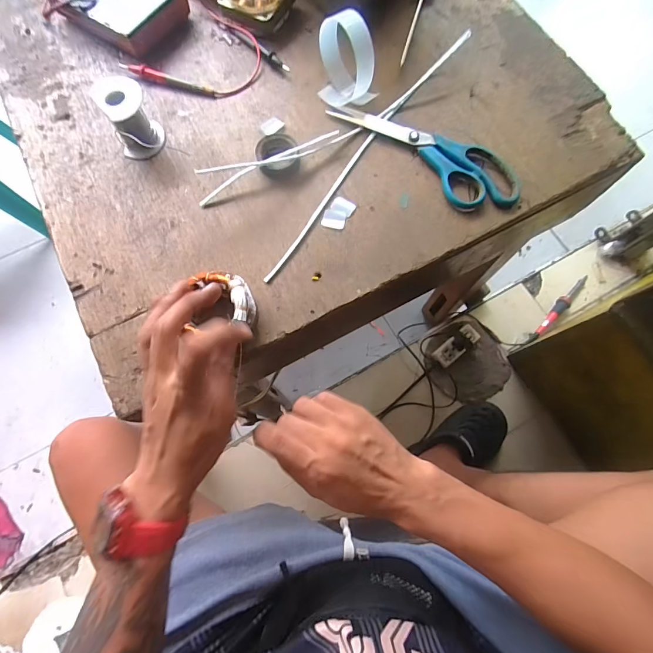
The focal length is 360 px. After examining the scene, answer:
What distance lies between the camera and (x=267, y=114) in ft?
1.393

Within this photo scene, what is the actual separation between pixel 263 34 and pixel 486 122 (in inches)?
11.91

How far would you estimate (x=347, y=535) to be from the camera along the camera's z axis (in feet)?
1.385

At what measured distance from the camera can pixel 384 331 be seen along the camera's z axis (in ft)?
3.367

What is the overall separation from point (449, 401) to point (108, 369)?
676 mm

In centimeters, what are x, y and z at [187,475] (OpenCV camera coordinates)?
(-10.7, 11.5, 27.3)

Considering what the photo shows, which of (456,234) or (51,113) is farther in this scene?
(51,113)

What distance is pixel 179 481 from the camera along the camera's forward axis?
0.893 feet

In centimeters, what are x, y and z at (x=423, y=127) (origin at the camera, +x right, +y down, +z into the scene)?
(11.4, -23.4, 41.7)

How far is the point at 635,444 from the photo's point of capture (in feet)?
1.968

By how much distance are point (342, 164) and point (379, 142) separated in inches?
2.02

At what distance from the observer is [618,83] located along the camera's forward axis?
4.923 feet

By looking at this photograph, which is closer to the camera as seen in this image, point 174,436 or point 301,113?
point 174,436

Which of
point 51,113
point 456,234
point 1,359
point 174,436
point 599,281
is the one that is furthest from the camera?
point 1,359

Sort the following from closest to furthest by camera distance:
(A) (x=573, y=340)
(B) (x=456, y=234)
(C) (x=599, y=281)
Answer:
(B) (x=456, y=234) < (A) (x=573, y=340) < (C) (x=599, y=281)

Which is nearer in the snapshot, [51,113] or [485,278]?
[51,113]

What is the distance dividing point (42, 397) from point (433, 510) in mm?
1145

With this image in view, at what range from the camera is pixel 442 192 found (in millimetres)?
391

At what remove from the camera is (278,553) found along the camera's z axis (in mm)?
415

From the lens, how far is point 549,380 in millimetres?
724

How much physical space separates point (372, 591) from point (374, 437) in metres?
0.193

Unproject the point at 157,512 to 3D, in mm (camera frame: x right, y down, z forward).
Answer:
(-130, 142, 273)

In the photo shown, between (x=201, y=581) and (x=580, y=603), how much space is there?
0.360m
